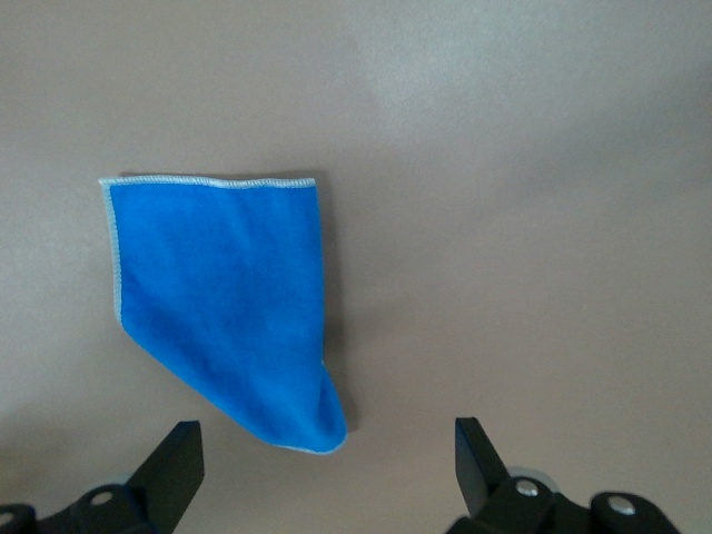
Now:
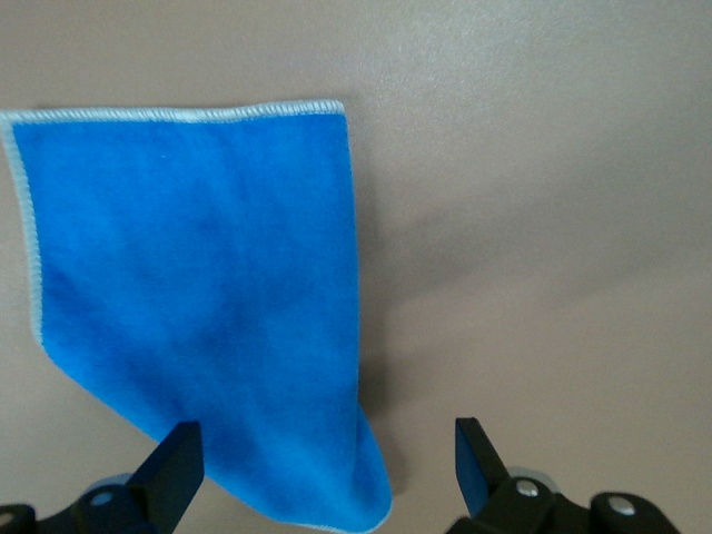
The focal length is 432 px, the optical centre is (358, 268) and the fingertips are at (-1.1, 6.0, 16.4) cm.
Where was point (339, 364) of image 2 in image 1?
[309, 340]
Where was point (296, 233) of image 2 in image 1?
[284, 257]
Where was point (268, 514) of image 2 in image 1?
[264, 439]
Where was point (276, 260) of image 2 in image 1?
[271, 273]
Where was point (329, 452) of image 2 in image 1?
[303, 396]
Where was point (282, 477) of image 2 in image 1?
[272, 414]
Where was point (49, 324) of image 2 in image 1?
[125, 309]
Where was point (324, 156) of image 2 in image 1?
[301, 213]
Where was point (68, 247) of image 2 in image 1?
[138, 260]
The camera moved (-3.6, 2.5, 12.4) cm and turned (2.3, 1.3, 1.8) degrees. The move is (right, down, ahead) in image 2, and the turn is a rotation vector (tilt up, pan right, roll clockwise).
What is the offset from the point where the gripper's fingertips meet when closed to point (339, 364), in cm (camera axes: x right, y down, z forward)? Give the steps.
Same point in image 1: (309, 340)
Lens distortion: small
With the camera's turn undone = (309, 340) rotated by (-2.3, -1.3, -1.8) degrees = (301, 360)
Disparity in x = 301 - 339 = -38 px
Pixels from centre = 301 - 358 = -57 px
Depth = (focal length * move right - pixels from centre * move ahead) / disparity = (432 * (-3.6) - (-57) * 12.4) / (-38) = (-1555.2 - (-706.8)) / (-38) = -848.4 / (-38) = 22.3 cm
Right of the camera = (x - centre x) * depth / focal length = (339 - 358) * 22.3 / 432 = -1.0 cm
Down from the camera = (y - centre y) * depth / focal length = (364 - 268) * 22.3 / 432 = 5.0 cm
From the fingertips = (right, down, depth) - fingertips = (-1.0, 5.0, 22.3) - (-1.1, 6.0, 16.4) = (0.1, -1.0, 5.9) cm
Would the fingertips close on that exact spot? no
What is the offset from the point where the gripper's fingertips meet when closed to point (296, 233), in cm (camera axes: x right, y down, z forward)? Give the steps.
Same point in image 1: (284, 257)
Lens distortion: small
With the camera's turn undone = (284, 257) rotated by (-2.3, -1.3, -1.8) degrees = (274, 277)
Disparity in y = 277 - 233 = 44 px
Pixels from centre = 277 - 268 = 9 px
Depth = (focal length * move down - pixels from centre * move ahead) / disparity = (432 * 2.5 - 9 * 12.4) / 44 = (1080 - 111.6) / 44 = 968.4 / 44 = 22.0 cm
Right of the camera = (x - centre x) * depth / focal length = (296 - 358) * 22.0 / 432 = -3.2 cm
Down from the camera = (y - centre y) * depth / focal length = (233 - 268) * 22.0 / 432 = -1.8 cm
From the fingertips = (right, down, depth) - fingertips = (-3.2, -1.8, 22.0) - (-1.1, 6.0, 16.4) = (-2.1, -7.8, 5.6) cm
Would the fingertips close on that exact spot? no
